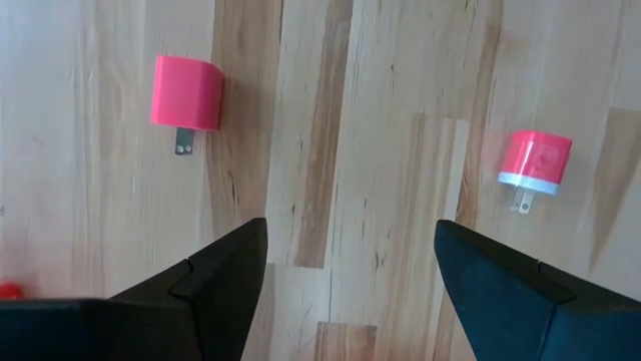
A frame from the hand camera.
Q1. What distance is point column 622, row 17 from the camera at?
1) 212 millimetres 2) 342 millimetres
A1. 1) 212 millimetres

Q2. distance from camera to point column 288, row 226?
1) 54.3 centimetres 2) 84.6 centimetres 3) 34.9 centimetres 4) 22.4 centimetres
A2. 4) 22.4 centimetres

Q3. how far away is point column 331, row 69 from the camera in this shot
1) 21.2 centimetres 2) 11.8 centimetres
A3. 1) 21.2 centimetres

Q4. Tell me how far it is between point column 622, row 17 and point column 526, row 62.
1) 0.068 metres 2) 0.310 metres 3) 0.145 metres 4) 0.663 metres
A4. 1) 0.068 metres

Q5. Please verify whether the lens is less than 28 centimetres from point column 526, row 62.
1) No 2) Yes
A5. 2) Yes

